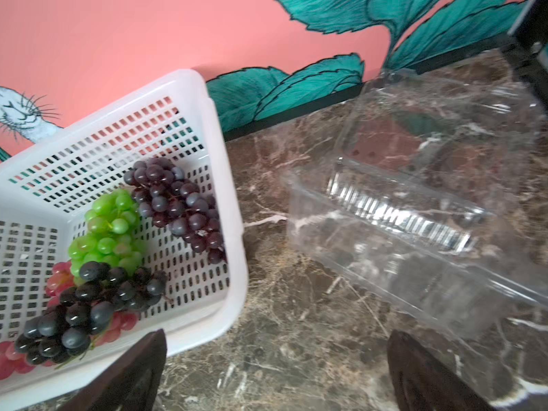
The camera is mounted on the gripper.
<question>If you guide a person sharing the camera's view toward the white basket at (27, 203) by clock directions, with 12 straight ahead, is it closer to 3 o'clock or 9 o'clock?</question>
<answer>9 o'clock</answer>
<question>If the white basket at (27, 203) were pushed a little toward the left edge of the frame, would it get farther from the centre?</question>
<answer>yes</answer>
